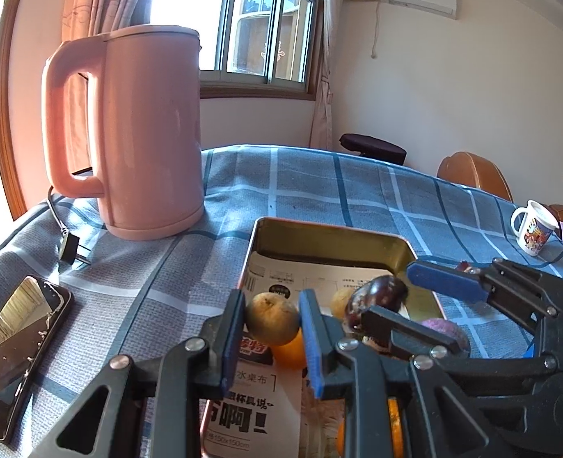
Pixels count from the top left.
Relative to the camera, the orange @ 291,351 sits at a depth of 137 millimeters.
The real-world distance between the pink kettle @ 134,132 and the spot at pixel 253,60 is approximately 1630 millimeters.
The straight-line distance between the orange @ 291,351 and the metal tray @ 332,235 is 123 millimeters.
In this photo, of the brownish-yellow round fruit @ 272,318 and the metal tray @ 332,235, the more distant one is the metal tray.
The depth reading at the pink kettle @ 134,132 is 199 millimeters.
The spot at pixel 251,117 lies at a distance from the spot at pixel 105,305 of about 1531 millimeters.
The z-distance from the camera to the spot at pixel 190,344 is 74 millimeters.
